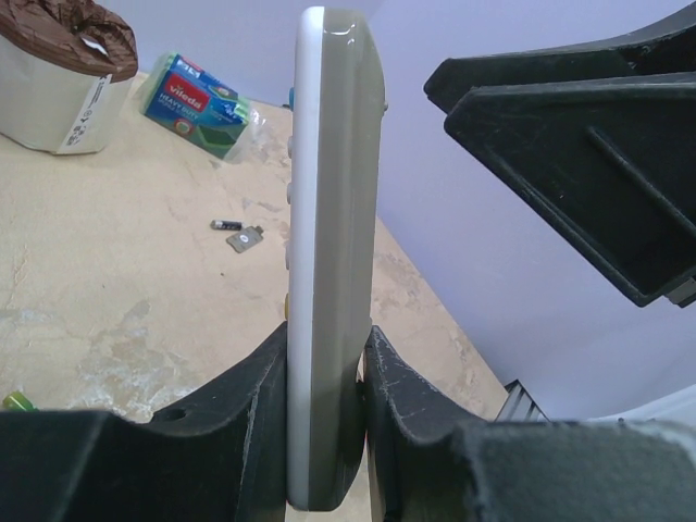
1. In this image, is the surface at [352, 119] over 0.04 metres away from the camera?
yes
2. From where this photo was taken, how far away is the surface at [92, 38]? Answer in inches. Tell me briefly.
Seen from the camera, the surface at [92, 38] lies at a depth of 14.7 inches.
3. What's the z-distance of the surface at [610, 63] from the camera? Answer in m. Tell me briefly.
The surface at [610, 63] sits 0.139 metres from the camera.
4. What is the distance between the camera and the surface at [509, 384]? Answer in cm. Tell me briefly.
Looking through the camera, the surface at [509, 384] is about 78.6 centimetres away.
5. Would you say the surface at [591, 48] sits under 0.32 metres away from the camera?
yes
